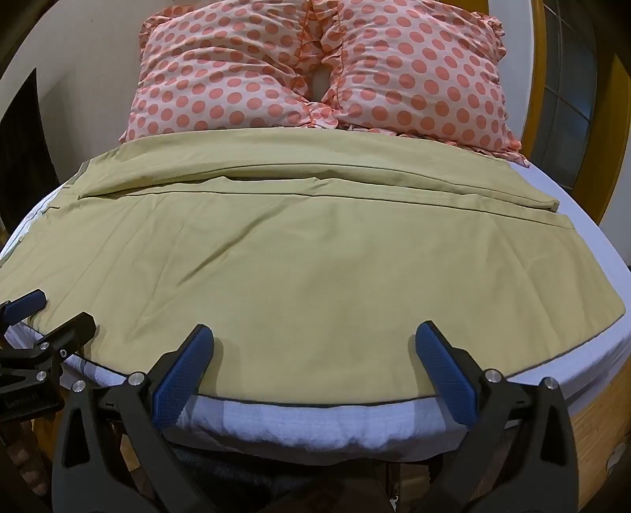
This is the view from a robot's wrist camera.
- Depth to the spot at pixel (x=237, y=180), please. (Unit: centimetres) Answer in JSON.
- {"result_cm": 23.8}
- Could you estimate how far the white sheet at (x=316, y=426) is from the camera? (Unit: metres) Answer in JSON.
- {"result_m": 0.081}
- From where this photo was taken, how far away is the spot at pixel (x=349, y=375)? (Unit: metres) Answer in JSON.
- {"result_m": 0.097}
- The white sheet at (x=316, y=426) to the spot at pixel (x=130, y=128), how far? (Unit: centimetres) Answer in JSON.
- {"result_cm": 60.6}
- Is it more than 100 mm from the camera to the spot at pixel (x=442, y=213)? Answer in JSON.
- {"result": true}
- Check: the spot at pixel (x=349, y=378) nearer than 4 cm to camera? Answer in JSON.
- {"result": false}
